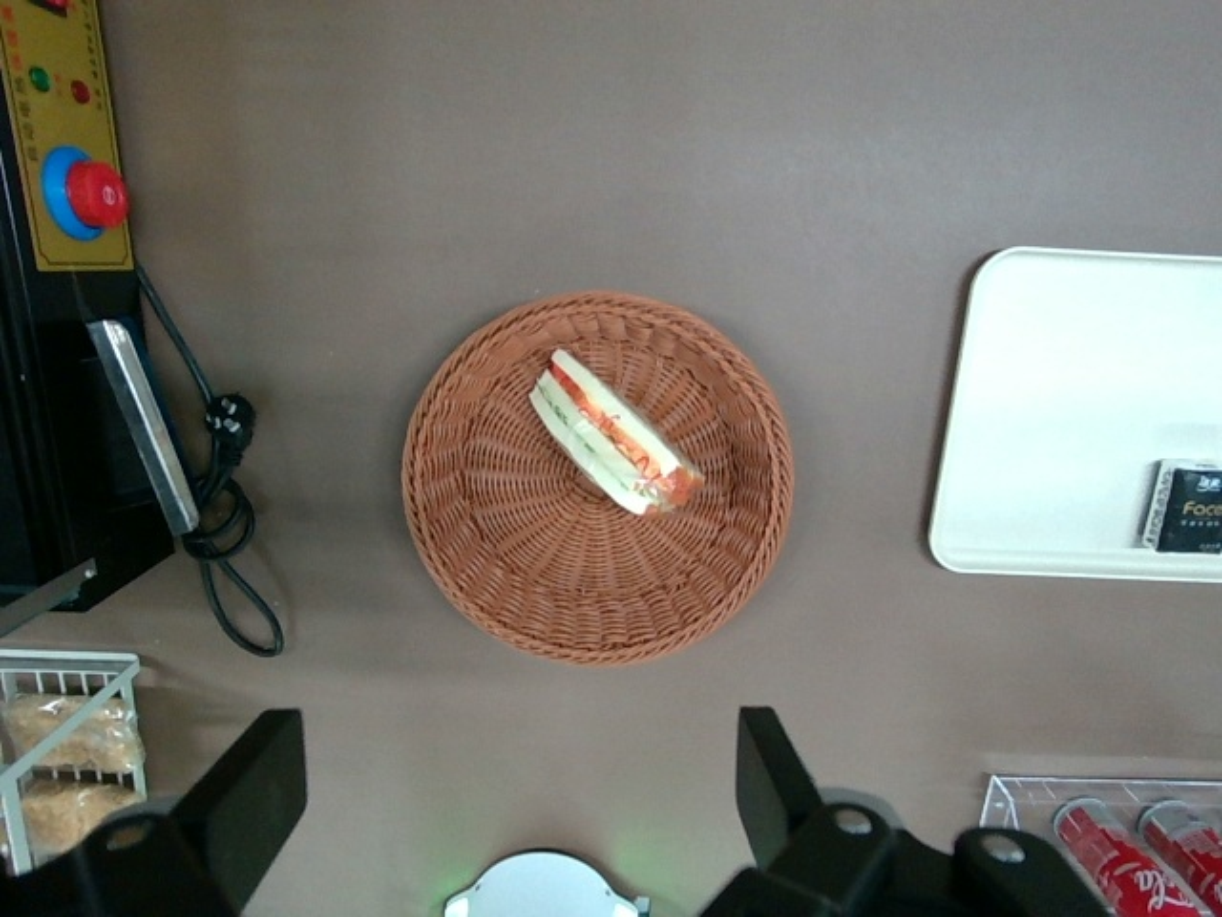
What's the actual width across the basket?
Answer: Looks like 29.3 centimeters.
